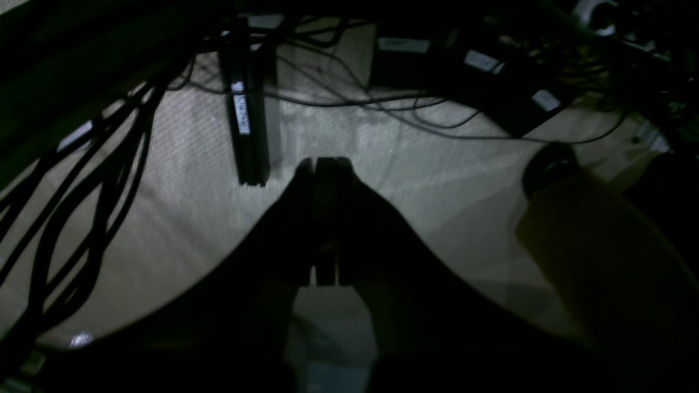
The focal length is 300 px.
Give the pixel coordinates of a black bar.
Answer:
(249, 125)

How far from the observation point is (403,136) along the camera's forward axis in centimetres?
63.1

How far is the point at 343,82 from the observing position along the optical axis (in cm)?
56.8

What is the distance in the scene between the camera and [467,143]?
63.8 centimetres
